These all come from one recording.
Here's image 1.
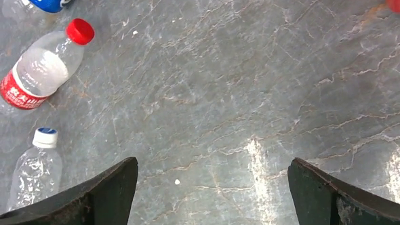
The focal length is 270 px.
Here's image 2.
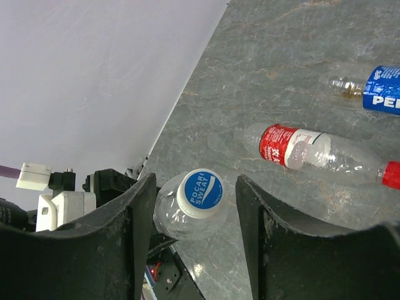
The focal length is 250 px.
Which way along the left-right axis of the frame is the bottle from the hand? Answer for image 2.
Right
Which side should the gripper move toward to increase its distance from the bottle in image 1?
Right
